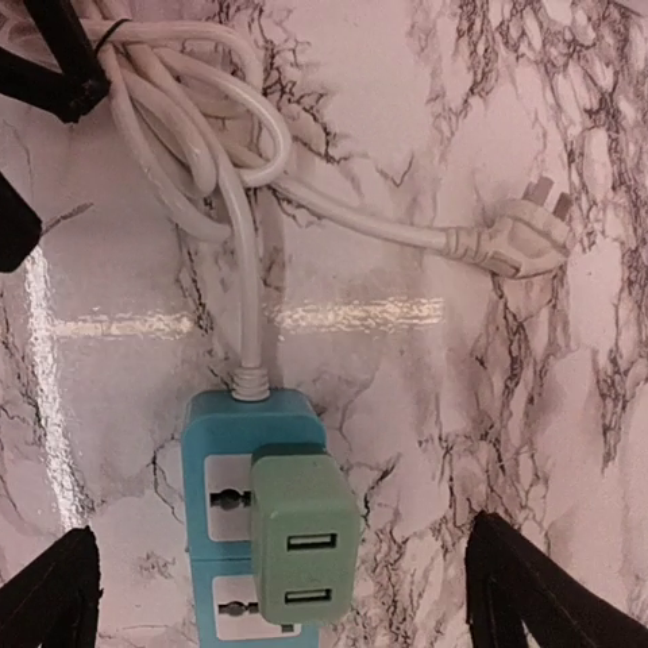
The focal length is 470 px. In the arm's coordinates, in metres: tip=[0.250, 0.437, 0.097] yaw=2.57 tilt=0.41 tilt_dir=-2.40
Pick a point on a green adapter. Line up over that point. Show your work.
Green adapter: pixel (305, 520)
Spot straight below the gripper: (271, 530)
Offset right in the image ≈ 0.008 m
Offset up in the image ≈ 0.003 m
Image right, in the arm's axes = (cos(yaw), sin(yaw)) = (cos(2.57), sin(2.57)) = (-0.841, 0.541)
Image up, in the arm's axes = (-sin(yaw), cos(yaw)) = (-0.541, -0.841)
Move = offset right × image right + offset up × image up = 0.008 × (-0.841, 0.541) + 0.003 × (-0.541, -0.841) = (-0.008, 0.002) m
Target = tip + move = (0.250, 0.437) + (-0.008, 0.002) = (0.242, 0.439) m
Distance to move = √((-0.008)² + 0.002²) = 0.008 m
Lined up to begin with (within 0.02 m)? 0.008 < 0.02, so yes
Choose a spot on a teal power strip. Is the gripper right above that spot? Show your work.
Teal power strip: pixel (227, 428)
Spot straight below the gripper: (271, 530)
Offset right in the image ≈ -0.009 m
Offset up in the image ≈ 0.014 m
Image right, in the arm's axes = (cos(yaw), sin(yaw)) = (cos(2.57), sin(2.57)) = (-0.841, 0.541)
Image up, in the arm's axes = (-sin(yaw), cos(yaw)) = (-0.541, -0.841)
Move = offset right × image right + offset up × image up = -0.009 × (-0.841, 0.541) + 0.014 × (-0.541, -0.841) = (0.000, -0.017) m
Target = tip + move = (0.250, 0.437) + (0.000, -0.017) = (0.250, 0.420) m
Distance to move = √(0.000² + (-0.017)²) = 0.017 m
Lined up (within 0.02 m)? 0.017 < 0.02, so yes
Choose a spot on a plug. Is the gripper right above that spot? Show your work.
Plug: pixel (528, 242)
Spot straight below the gripper: (271, 530)
Offset right in the image ≈ 0.106 m
Offset up in the image ≈ 0.078 m
Image right, in the arm's axes = (cos(yaw), sin(yaw)) = (cos(2.57), sin(2.57)) = (-0.841, 0.541)
Image up, in the arm's axes = (-sin(yaw), cos(yaw)) = (-0.541, -0.841)
Move = offset right × image right + offset up × image up = 0.106 × (-0.841, 0.541) + 0.078 × (-0.541, -0.841) = (-0.131, -0.008) m
Target = tip + move = (0.250, 0.437) + (-0.131, -0.008) = (0.119, 0.429) m
Distance to move = √((-0.131)² + (-0.008)²) = 0.131 m
Lined up (within 0.02 m)? 0.131 ≥ 0.02, so no
